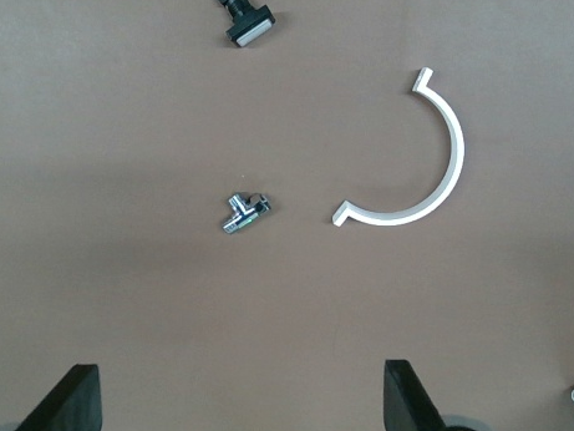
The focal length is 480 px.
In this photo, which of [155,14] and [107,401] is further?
[107,401]

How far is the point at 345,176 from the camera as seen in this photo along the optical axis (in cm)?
54.6

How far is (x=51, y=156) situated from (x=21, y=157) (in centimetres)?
3.7

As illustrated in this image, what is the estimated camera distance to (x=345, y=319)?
1.941 feet

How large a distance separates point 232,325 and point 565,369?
0.41 metres

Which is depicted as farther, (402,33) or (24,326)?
(24,326)

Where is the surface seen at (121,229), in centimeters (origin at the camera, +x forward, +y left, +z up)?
(57.0, 19.7, -1.7)

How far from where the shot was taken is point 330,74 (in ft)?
1.70

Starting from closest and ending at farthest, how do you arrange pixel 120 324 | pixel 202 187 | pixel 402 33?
pixel 402 33, pixel 202 187, pixel 120 324

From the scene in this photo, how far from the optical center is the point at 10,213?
1.869 ft

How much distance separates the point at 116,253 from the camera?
578 mm

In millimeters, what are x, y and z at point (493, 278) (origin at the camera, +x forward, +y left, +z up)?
(572, -241, -73)

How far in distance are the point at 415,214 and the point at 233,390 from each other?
31.8cm

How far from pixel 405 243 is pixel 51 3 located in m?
0.48

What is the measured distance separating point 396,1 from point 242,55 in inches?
6.78

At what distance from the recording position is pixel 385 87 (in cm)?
51.9

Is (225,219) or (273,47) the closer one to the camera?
(273,47)

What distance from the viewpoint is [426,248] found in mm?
565

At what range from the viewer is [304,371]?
2.009 ft

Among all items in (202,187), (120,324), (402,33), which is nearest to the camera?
(402,33)

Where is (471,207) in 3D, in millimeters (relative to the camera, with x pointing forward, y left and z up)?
(551, -209, 10)

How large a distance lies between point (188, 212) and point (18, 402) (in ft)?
1.16

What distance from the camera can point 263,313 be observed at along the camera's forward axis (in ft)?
1.95
